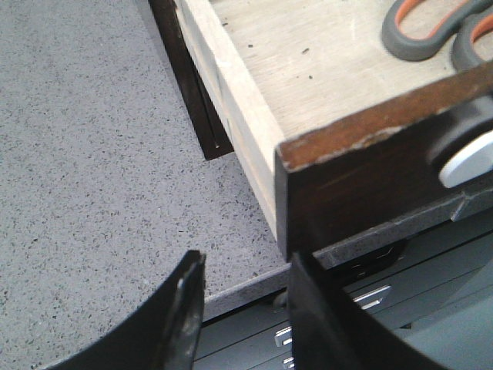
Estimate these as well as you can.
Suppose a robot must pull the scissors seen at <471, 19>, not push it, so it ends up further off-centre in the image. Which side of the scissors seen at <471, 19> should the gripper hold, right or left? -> right
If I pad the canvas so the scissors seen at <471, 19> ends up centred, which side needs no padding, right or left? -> left
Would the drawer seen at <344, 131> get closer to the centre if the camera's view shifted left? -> no
